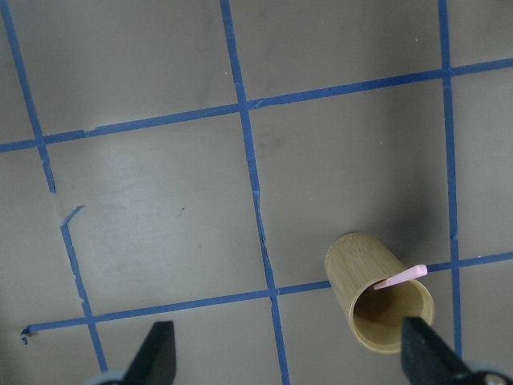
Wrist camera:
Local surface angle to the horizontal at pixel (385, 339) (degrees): 89 degrees
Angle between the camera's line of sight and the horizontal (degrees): 77 degrees
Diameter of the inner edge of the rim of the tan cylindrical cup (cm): 7.4 centimetres
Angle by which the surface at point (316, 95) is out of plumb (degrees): 90 degrees
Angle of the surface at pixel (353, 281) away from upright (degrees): 1 degree
